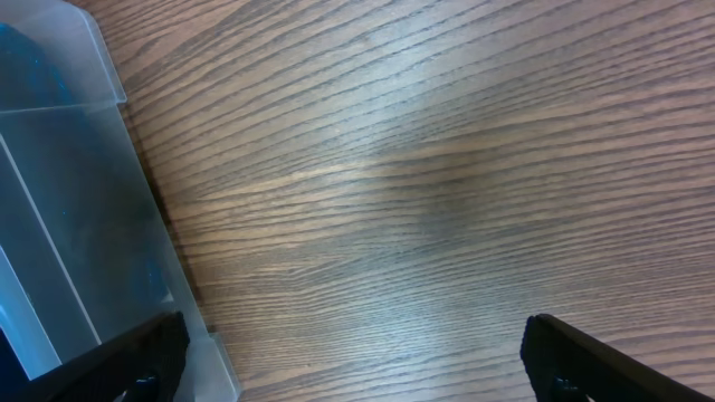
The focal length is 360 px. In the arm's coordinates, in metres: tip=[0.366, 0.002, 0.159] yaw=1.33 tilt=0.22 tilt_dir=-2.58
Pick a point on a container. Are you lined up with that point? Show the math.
Container: at (93, 277)
Where the gripper would land: (394, 185)
Offset right in the image ≈ -0.181 m
Offset up in the image ≈ -0.050 m
Image right, in the arm's axes = (cos(yaw), sin(yaw)) = (cos(1.33), sin(1.33)) = (0.238, 0.971)
Image up, in the arm's axes = (-sin(yaw), cos(yaw)) = (-0.971, 0.238)
Move = offset right · image right + offset up · image up = -0.181 · (0.238, 0.971) + (-0.050) · (-0.971, 0.238) = (0.005, -0.188) m
Target = tip + move = (0.366, 0.002) + (0.005, -0.188) = (0.371, -0.186) m
Length of the move = √(0.005² + (-0.188)²) = 0.188 m
Lined up (within 0.02 m)? 0.188 ≥ 0.02, so no
